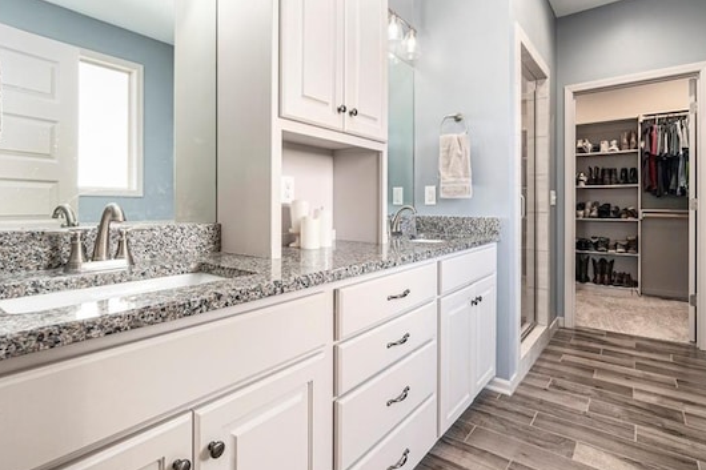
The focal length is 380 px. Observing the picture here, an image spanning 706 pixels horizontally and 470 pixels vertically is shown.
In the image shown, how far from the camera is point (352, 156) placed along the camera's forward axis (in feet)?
6.25

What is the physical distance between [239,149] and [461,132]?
1.48 meters

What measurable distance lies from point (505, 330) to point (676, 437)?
854mm

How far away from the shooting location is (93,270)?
1075mm

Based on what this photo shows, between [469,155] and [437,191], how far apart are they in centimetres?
32

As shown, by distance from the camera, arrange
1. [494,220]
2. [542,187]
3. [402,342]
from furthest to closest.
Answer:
[542,187]
[494,220]
[402,342]

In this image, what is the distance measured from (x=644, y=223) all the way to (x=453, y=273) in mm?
4331

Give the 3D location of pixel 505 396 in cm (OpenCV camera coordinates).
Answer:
(87, 92, 220)

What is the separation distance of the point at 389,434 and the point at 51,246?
1.20 metres

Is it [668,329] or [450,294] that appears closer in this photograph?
[450,294]

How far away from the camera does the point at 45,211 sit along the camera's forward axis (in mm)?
1115

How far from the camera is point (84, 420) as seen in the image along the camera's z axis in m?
0.61

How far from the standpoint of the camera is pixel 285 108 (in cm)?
131

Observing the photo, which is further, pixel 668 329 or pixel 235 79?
pixel 668 329

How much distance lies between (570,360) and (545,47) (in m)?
2.37

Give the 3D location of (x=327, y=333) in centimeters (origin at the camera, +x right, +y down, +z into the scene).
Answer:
(-7, 27, 107)

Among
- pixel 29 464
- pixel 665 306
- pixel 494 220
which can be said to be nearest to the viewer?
pixel 29 464

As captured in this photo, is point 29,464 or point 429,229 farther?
point 429,229

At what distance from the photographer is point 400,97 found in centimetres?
247

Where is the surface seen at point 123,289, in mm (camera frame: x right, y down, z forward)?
(-651, 152, 1095)

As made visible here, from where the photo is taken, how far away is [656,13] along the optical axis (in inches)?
112

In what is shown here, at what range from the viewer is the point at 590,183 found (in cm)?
499

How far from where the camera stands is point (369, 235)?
1881 millimetres
